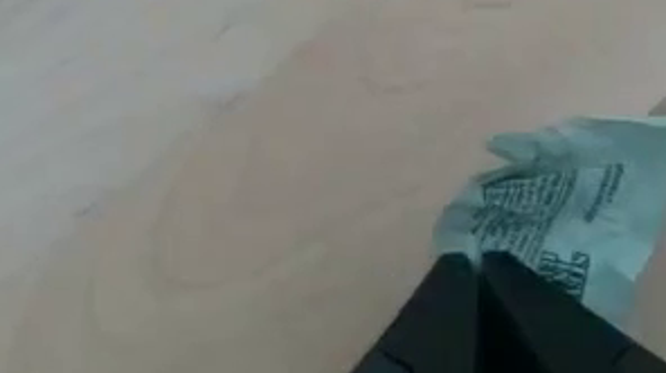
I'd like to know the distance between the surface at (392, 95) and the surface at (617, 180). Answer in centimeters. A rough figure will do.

Around 4 cm

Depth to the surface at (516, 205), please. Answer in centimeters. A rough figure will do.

Around 10 cm

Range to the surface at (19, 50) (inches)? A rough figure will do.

Around 5 in

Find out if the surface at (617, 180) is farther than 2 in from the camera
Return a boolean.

True

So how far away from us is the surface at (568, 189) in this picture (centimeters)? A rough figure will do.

Around 10 cm

